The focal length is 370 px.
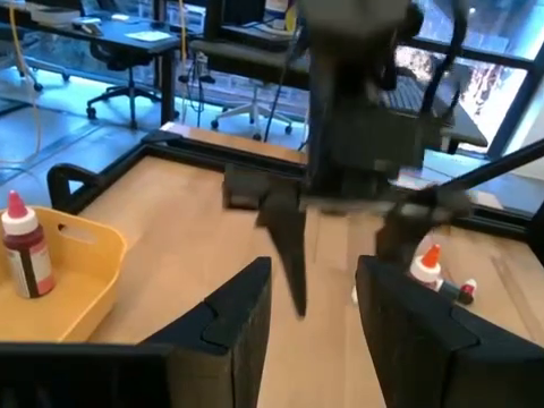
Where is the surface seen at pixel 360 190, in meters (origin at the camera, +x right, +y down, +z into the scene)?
(0.064, -0.009, 0.265)

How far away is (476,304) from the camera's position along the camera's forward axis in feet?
1.602

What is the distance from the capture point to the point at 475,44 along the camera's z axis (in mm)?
2907

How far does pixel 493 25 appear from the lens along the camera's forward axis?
2794mm

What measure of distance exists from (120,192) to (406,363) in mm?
568

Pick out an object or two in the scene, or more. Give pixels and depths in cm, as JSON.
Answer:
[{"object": "red-capped bottle", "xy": [26, 245], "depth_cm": 35.2}]

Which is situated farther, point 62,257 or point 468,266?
point 468,266

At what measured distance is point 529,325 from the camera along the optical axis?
46.9 cm

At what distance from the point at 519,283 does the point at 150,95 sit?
316.5cm

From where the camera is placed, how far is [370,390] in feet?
1.167

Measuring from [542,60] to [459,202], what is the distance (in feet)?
10.465

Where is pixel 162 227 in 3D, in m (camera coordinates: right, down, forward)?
(-0.154, 0.033, 0.517)

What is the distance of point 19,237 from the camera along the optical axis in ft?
1.137

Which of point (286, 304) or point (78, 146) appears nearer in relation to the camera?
point (286, 304)

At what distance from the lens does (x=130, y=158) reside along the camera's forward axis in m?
0.636

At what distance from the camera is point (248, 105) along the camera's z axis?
10.189ft

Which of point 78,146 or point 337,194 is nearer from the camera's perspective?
point 337,194

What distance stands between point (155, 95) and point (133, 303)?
10.103 feet
